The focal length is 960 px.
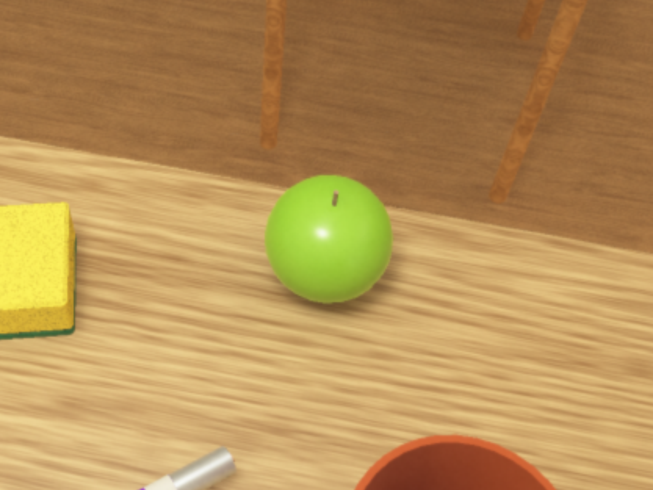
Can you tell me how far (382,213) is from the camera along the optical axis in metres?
0.49

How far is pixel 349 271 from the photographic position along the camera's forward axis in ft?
1.56

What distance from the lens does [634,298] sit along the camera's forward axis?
1.760 feet

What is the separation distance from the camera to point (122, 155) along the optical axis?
60.33 inches

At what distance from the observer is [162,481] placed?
1.447 feet

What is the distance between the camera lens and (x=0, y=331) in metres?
0.48

